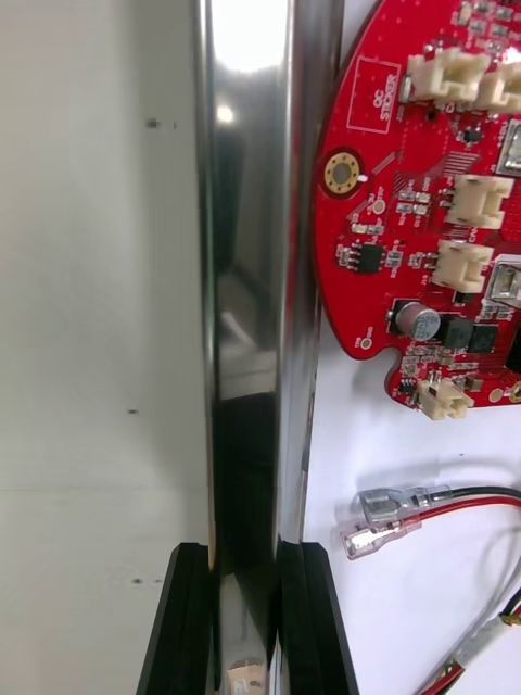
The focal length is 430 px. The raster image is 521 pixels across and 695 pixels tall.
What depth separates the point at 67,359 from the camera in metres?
0.115

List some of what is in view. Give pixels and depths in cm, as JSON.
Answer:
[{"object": "round red circuit board", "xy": [434, 206], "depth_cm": 10.4}]

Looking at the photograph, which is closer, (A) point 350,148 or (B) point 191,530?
(A) point 350,148

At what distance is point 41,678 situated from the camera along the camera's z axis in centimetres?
16.3

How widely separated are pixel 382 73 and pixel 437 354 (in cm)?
7.2

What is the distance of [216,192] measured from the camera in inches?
2.38

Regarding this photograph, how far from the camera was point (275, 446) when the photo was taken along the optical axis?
7.5 cm

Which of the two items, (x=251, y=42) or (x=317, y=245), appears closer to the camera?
(x=251, y=42)

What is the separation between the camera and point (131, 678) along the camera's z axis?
16.9 centimetres

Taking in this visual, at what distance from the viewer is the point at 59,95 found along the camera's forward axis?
9.2 cm

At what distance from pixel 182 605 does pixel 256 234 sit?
6.9cm

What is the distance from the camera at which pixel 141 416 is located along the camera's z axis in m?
0.124

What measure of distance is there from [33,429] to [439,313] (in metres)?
0.118

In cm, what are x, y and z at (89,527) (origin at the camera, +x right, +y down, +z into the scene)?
(-5.2, 5.8, 13.7)

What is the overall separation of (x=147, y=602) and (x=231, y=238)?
0.145m

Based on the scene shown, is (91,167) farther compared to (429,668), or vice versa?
(429,668)

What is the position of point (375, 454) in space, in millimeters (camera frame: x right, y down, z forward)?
(42, 36, 145)

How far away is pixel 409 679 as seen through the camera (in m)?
0.197
